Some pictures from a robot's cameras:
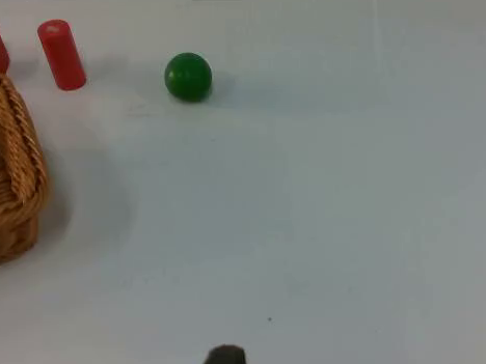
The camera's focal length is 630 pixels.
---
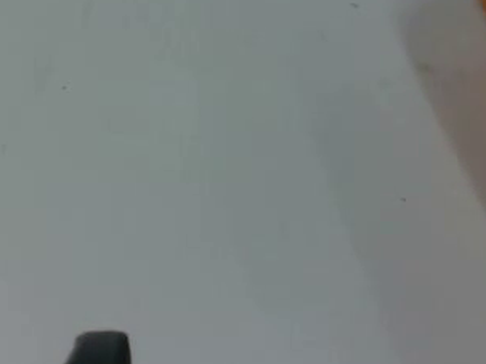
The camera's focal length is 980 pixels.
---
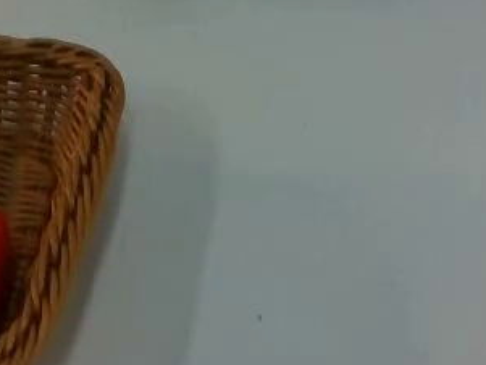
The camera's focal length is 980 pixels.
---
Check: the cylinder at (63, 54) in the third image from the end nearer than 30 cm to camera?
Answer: No.
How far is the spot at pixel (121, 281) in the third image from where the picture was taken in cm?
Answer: 45.7
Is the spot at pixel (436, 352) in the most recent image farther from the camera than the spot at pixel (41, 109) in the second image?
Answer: No.
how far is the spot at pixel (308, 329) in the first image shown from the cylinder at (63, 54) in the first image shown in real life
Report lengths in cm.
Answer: 35.2
